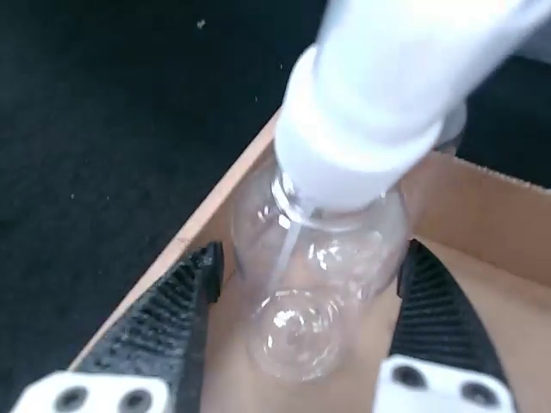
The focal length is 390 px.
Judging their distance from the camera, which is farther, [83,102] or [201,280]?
[83,102]

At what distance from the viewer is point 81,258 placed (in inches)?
7.73

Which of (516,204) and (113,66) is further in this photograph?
(113,66)

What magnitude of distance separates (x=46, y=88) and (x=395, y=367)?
0.295 metres

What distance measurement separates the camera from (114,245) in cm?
20.1

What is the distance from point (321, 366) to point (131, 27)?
30.2 centimetres

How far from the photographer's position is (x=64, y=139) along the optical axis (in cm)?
24.9

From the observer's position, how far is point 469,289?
7.10 inches

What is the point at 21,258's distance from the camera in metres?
0.196

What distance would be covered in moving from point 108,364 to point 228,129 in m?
0.195

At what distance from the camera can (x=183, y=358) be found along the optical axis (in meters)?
0.081

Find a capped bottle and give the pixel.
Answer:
(318, 293)

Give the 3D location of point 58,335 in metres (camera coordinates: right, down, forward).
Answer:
(-0.093, 0.058, 0.172)

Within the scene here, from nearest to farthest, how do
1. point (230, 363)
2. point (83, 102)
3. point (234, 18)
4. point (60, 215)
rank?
point (230, 363), point (60, 215), point (83, 102), point (234, 18)

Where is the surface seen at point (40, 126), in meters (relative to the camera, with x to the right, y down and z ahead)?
(-0.149, -0.049, 0.255)

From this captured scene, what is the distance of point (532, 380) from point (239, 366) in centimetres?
11.8

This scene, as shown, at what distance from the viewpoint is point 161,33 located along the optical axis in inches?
12.61

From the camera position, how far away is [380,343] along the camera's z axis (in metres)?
0.165
